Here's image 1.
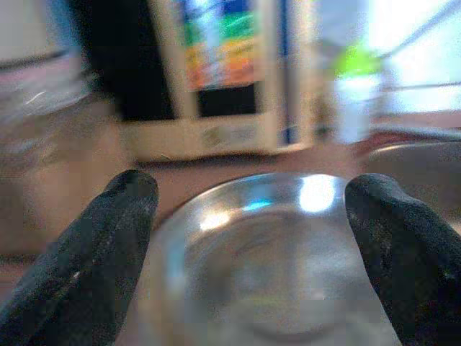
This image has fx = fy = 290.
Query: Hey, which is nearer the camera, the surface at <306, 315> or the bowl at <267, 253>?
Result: the surface at <306, 315>
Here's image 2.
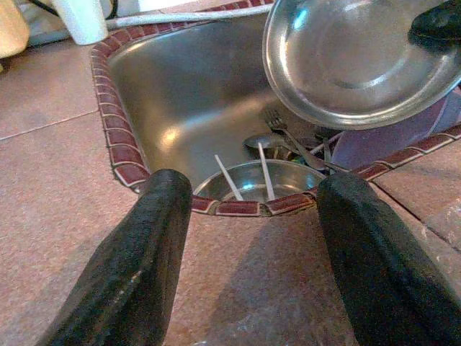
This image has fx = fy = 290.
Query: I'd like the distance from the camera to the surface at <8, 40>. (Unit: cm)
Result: 24.4 cm
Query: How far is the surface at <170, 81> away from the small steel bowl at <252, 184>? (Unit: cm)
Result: 17.1 cm
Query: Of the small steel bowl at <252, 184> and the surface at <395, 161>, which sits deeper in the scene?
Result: the small steel bowl at <252, 184>
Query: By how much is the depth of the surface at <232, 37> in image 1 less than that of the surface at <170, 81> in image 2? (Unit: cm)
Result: 11.0 cm
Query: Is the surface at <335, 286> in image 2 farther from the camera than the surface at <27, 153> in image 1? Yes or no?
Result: no
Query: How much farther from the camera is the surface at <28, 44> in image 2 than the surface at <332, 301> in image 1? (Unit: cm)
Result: 14.0 cm
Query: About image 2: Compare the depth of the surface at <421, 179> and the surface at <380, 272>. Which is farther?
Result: the surface at <421, 179>
